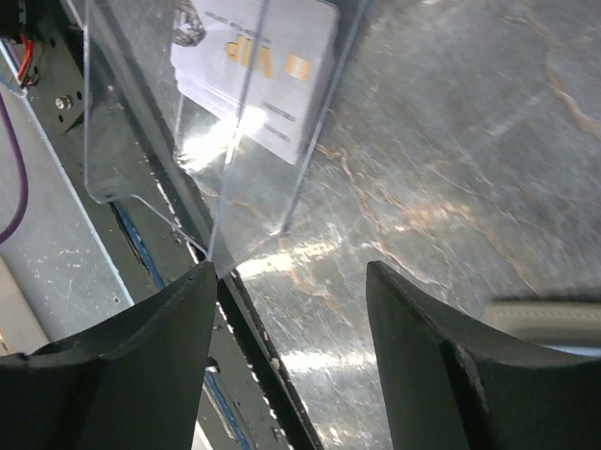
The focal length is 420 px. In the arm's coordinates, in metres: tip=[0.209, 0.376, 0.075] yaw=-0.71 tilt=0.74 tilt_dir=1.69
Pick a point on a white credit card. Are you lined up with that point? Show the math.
White credit card: at (295, 49)
Spot straight below the gripper: (370, 210)
Gap right in the image ≈ -0.030 m
Gap up in the image ≈ 0.072 m
Image right, in the arm's axes = (cos(yaw), sin(yaw)) = (cos(-0.71), sin(-0.71)) = (0.758, -0.652)
Image up, in the arm's axes = (-sin(yaw), cos(yaw)) = (0.652, 0.758)
Move = gap right * image right + gap up * image up = -0.030 * (0.758, -0.652) + 0.072 * (0.652, 0.758) = (0.024, 0.074) m
New position = tip + move = (0.209, 0.376) + (0.024, 0.074) = (0.233, 0.450) m
Length of the move = sqrt(0.024^2 + 0.074^2) = 0.078 m
Lined up (within 0.02 m)? 0.078 >= 0.02, so no
